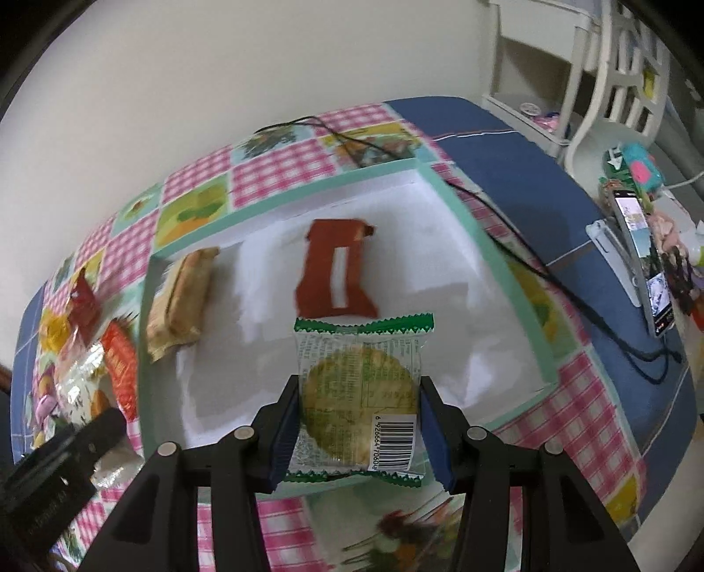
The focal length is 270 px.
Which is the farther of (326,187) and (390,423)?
(326,187)

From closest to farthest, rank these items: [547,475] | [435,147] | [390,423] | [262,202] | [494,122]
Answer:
[547,475] < [390,423] < [262,202] < [435,147] < [494,122]

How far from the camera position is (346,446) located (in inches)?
3.92

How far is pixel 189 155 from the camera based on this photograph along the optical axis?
0.334 metres

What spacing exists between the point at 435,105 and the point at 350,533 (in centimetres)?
57.0

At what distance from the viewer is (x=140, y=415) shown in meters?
0.150

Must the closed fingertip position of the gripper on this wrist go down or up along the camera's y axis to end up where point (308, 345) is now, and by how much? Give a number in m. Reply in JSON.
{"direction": "up", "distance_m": 0.021}

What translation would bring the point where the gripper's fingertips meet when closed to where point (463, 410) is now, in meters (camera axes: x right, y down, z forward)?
(0.070, 0.030, 0.031)

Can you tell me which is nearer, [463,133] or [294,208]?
[294,208]

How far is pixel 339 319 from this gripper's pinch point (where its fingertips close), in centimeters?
7.5

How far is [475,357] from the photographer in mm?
175

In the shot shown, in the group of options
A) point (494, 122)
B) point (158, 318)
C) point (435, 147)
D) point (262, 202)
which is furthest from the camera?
point (494, 122)

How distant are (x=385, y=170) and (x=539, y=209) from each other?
0.177 m

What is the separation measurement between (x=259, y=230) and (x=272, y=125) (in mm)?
247

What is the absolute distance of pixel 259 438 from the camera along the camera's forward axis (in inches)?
2.94

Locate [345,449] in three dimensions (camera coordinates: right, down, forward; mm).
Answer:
(-4, 56, 99)

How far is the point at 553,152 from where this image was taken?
0.323m

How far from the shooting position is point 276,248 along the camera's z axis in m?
0.234

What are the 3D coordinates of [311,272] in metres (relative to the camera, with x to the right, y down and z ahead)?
(-0.032, -0.026, 0.186)

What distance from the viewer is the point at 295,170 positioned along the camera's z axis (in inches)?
11.20

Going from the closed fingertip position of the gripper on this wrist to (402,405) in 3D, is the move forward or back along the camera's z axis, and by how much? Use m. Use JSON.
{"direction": "back", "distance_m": 0.025}

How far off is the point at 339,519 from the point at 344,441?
91 mm

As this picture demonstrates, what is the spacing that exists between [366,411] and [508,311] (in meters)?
0.137

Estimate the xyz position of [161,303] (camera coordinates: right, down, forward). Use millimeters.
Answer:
(-155, -5, 175)

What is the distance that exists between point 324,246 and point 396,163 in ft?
0.386

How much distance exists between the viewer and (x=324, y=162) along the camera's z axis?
0.935 ft

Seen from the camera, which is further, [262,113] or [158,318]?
[262,113]
